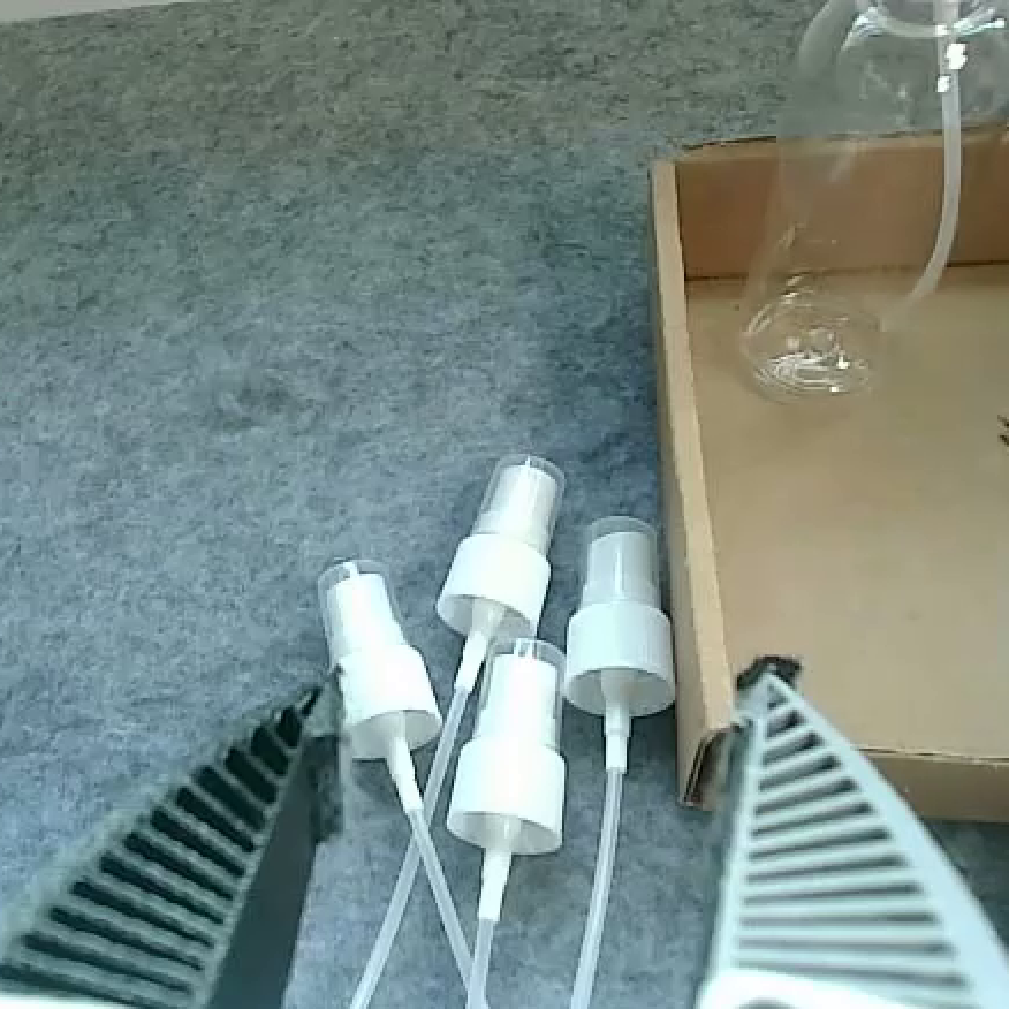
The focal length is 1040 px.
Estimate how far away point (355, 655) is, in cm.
22.5
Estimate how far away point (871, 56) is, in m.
0.189
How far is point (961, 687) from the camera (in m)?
0.217
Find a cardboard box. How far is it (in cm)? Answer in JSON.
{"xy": [869, 540], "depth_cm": 23.7}
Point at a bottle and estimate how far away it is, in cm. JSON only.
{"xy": [848, 254], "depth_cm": 23.8}
